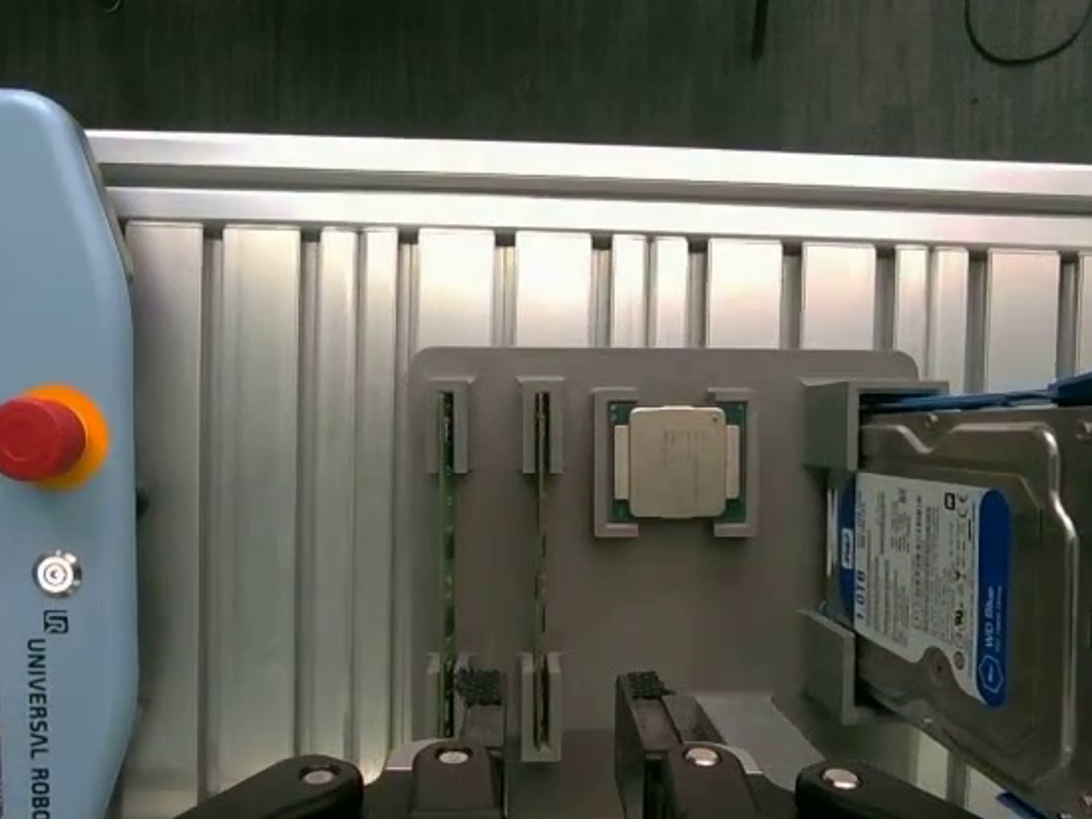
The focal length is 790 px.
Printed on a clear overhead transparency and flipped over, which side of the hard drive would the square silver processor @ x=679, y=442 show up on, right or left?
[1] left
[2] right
2
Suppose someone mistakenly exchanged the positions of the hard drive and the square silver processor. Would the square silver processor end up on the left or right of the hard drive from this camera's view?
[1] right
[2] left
1
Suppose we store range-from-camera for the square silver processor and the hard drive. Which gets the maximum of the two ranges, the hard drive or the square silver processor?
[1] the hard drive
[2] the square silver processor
2
